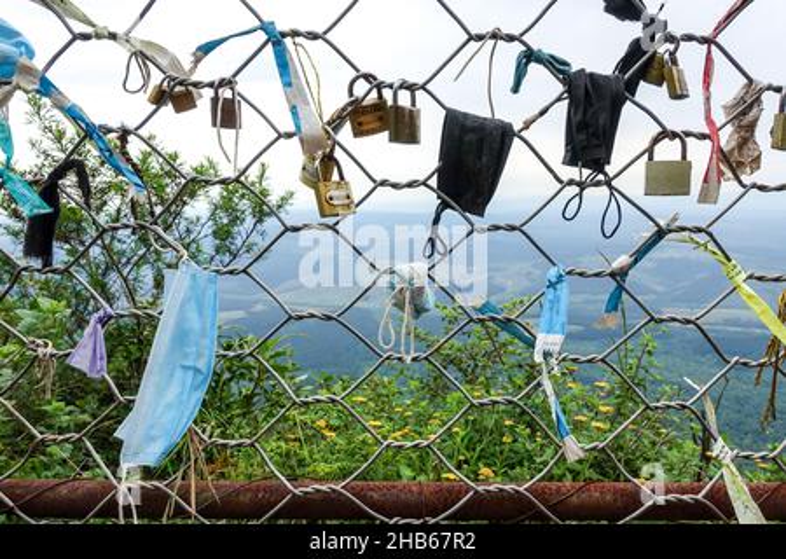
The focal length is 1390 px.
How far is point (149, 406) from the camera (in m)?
1.16
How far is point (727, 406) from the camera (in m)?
1.36
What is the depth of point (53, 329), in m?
1.50
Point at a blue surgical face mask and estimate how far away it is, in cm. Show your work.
Pixel: (173, 369)
Edges: (144, 465), (205, 271)
Size in the image = sqrt((205 - 144)**2 + (465 - 271)**2) = 203 px
True size ~ 16.9 cm
Distance = focal length * true size / size in the image = 1390 * 16.9 / 203 = 115.7 cm
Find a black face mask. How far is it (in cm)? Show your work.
Pixel: (470, 163)
Edges: (432, 254), (484, 117)
Size in the image = sqrt((484 - 432)**2 + (254 - 117)**2) = 147 px
True size ~ 12.0 cm
Distance = focal length * true size / size in the image = 1390 * 12.0 / 147 = 113.5 cm
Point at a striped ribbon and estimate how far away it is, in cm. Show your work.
Pixel: (730, 470)
Edges: (689, 379), (751, 523)
Size in the image = sqrt((751 - 689)**2 + (523 - 379)**2) = 157 px
True size ~ 13.7 cm
Distance = focal length * true size / size in the image = 1390 * 13.7 / 157 = 121.3 cm
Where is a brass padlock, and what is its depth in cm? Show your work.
Pixel: (668, 170)
Edges: (666, 194), (671, 131)
Size in the image = sqrt((671 - 666)**2 + (194 - 131)**2) = 63 px
True size ~ 5.1 cm
Distance = focal length * true size / size in the image = 1390 * 5.1 / 63 = 112.5 cm
